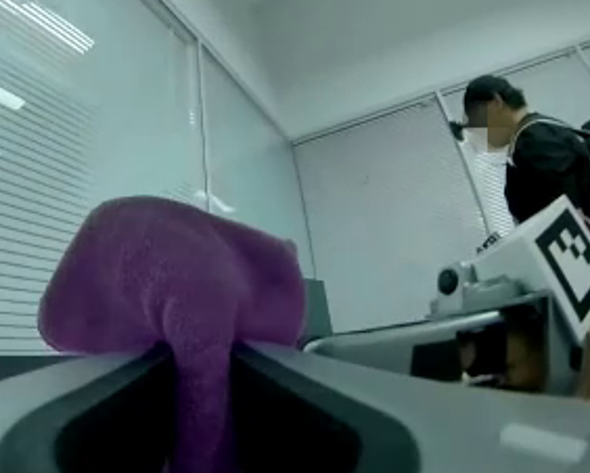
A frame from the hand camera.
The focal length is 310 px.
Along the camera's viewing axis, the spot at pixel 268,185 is 71.9in out.
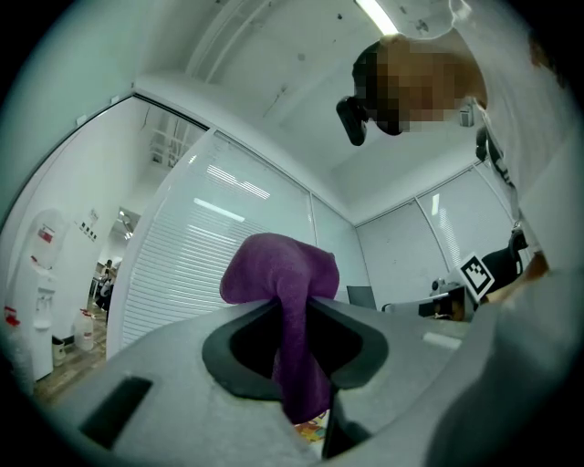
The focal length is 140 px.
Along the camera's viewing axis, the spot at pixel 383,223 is 82.2in out.
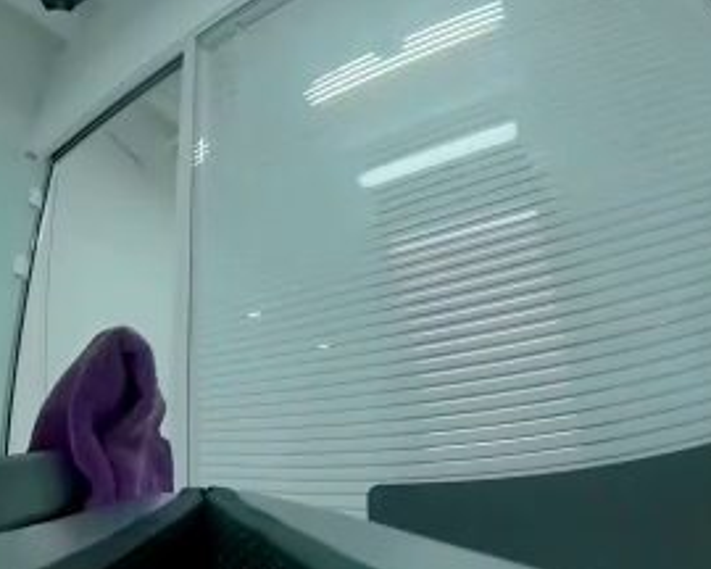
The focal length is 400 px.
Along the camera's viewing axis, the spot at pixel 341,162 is 33.2in out.
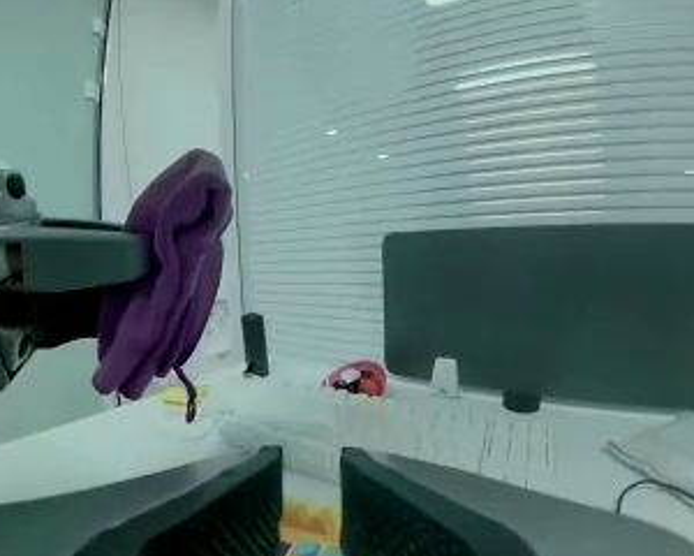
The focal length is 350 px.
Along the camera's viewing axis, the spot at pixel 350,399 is 17.0in out.
